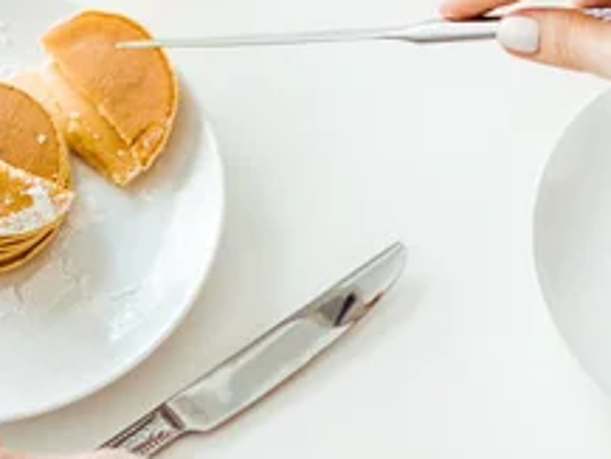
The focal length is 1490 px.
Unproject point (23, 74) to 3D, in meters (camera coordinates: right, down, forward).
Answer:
(-0.18, -0.10, 0.94)

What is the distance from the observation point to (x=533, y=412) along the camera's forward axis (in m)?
0.88

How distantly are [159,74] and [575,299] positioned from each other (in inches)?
11.3

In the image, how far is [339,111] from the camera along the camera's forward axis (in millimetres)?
976

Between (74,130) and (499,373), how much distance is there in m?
0.30

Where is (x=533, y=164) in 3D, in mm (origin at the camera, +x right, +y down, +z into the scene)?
(144, -41, 968)

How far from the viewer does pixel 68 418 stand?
2.80 ft

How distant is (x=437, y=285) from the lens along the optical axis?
0.92 metres

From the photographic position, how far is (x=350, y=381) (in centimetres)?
87

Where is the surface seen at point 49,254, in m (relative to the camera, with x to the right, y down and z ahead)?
(-0.16, 0.02, 0.90)

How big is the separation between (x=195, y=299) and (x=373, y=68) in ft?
0.71

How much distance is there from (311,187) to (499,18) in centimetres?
16

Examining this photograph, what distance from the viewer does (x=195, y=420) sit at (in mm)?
844

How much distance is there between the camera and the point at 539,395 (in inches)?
34.8

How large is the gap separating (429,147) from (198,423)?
247mm

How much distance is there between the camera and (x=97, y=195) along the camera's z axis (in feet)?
3.05

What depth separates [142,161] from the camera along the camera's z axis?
915 mm
